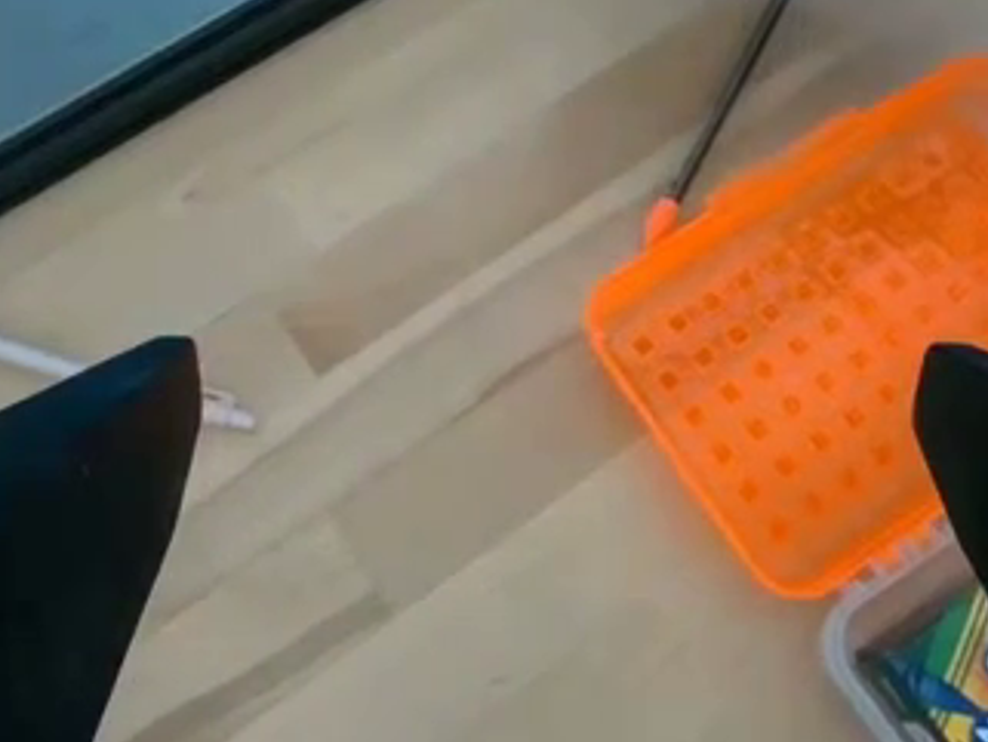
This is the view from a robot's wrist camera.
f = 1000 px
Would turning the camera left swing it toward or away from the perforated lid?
Away from
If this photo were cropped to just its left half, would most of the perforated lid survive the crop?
No
